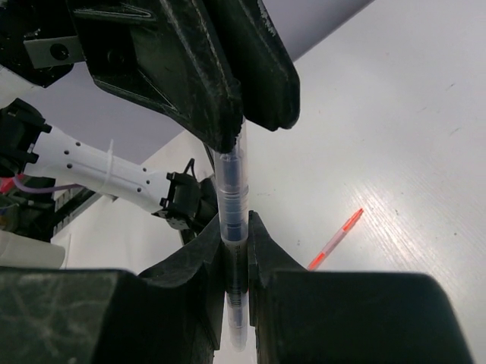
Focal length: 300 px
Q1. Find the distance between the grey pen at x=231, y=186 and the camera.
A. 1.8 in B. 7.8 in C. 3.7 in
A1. C

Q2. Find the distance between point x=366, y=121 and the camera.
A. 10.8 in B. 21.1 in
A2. B

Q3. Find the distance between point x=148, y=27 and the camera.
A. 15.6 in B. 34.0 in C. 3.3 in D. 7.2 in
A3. C

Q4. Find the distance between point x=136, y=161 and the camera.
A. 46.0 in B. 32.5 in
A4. B

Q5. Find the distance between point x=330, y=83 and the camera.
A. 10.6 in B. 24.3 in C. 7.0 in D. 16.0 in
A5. B

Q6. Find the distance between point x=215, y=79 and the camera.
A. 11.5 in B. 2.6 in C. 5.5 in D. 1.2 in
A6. B

